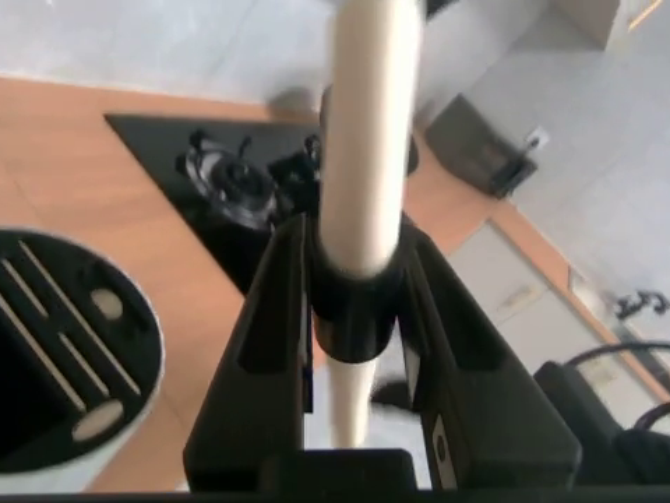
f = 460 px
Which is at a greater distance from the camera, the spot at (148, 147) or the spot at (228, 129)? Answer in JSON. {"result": "spot at (228, 129)"}
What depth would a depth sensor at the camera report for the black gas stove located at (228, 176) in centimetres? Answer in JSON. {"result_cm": 73.1}
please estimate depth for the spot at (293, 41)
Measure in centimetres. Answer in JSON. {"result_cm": 95.6}
